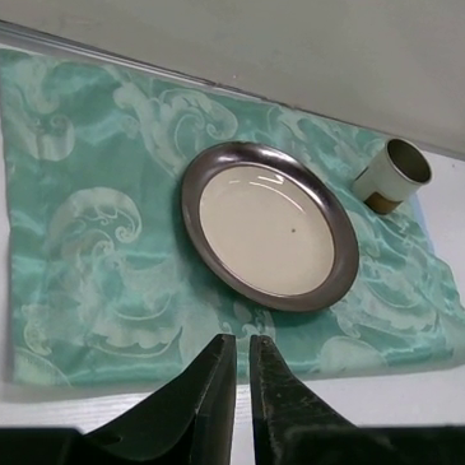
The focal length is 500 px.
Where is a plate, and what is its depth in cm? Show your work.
Position in the image: (265, 223)
Opposite edges: (197, 156), (340, 298)
Size in pixels = √((340 − 197)² + (298 − 156)²) = 202 px
Physical size ≈ 22.2 cm
Depth = focal length × physical size ÷ size in pixels = 500 × 22.2 ÷ 202 = 55.0 cm
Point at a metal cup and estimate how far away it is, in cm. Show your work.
Position in the image: (399, 170)
Opposite edges: (366, 204), (420, 150)
Size in pixels = √((420 − 366)² + (204 − 150)²) = 76 px
Physical size ≈ 10.1 cm
Depth = focal length × physical size ÷ size in pixels = 500 × 10.1 ÷ 76 = 66.4 cm
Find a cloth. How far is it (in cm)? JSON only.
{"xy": [116, 300], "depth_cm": 44.6}
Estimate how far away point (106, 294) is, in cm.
44.2
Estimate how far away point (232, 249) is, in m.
0.532
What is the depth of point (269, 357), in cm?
12.2
